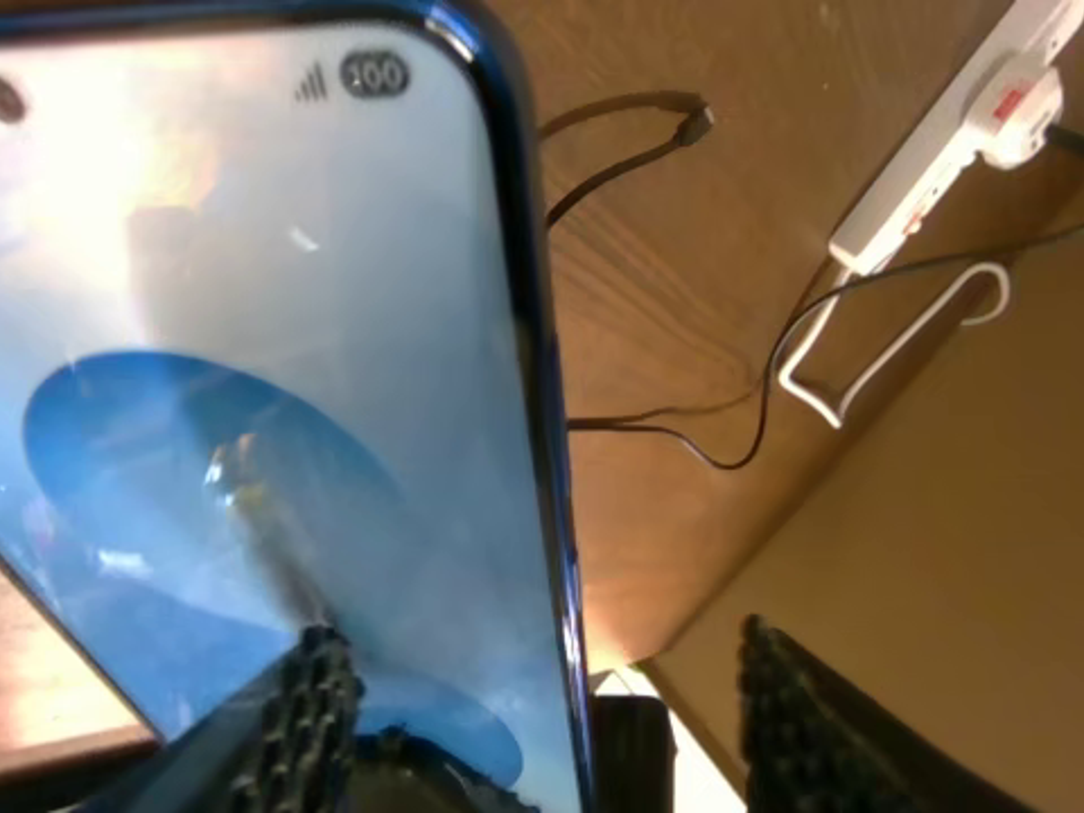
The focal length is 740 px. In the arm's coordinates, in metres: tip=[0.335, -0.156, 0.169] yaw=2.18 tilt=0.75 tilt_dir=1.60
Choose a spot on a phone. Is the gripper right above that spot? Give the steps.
Phone: pixel (193, 328)
Spot straight below the gripper: (545, 668)
Error right in the picture ≈ -0.018 m
Error up in the picture ≈ 0.049 m
Picture right, in the arm's axes = (cos(yaw), sin(yaw)) = (cos(2.18), sin(2.18)) = (-0.572, 0.820)
Picture up, in the arm's axes = (-sin(yaw), cos(yaw)) = (-0.820, -0.572)
Move = error right · picture right + error up · picture up = -0.018 · (-0.572, 0.820) + 0.049 · (-0.820, -0.572) = (-0.030, -0.043) m
Goal = tip + move = (0.335, -0.156) + (-0.030, -0.043) = (0.305, -0.199) m
Length of the move = √((-0.030)² + (-0.043)²) = 0.052 m
Lined up (within 0.02 m)? 0.052 ≥ 0.02, so no
